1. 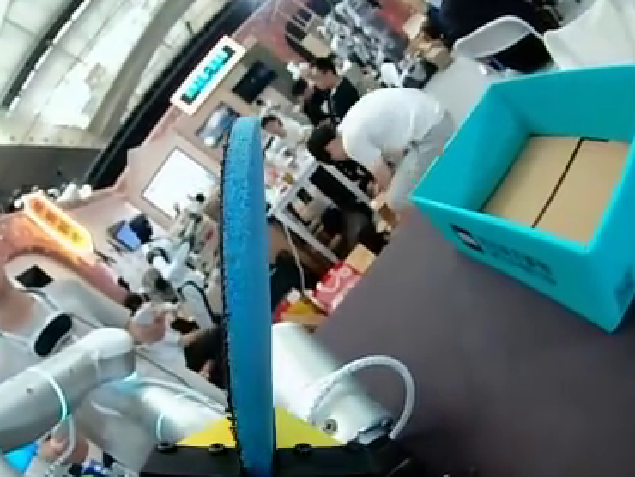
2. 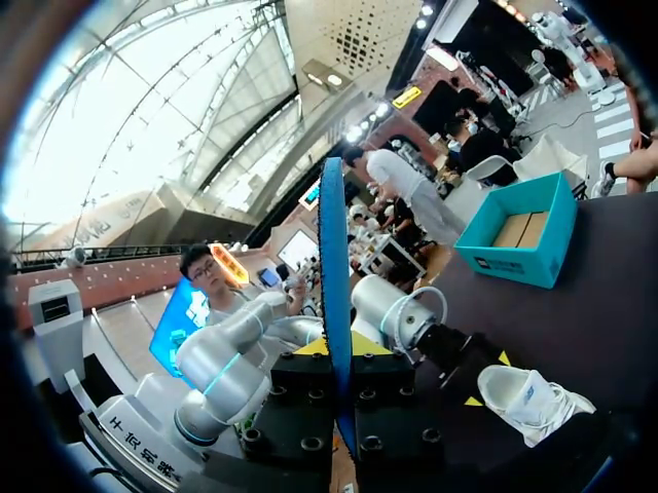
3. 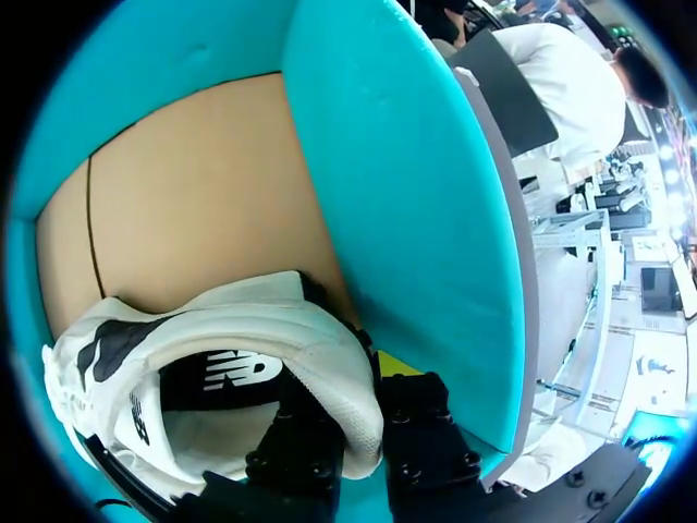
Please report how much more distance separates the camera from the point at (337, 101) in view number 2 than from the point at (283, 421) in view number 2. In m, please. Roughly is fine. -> About 5.2 m
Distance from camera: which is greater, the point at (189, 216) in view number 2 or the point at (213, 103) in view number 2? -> The point at (189, 216) in view number 2
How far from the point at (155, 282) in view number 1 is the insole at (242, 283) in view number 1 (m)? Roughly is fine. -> About 3.1 m
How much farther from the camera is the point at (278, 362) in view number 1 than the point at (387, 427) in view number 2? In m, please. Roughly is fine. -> 0.3 m
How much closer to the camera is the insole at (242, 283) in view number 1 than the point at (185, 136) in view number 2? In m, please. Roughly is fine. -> 3.4 m
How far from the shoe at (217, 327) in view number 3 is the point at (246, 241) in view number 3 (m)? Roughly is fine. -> About 0.1 m
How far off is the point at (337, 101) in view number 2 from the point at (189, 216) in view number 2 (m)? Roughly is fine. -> About 5.2 m
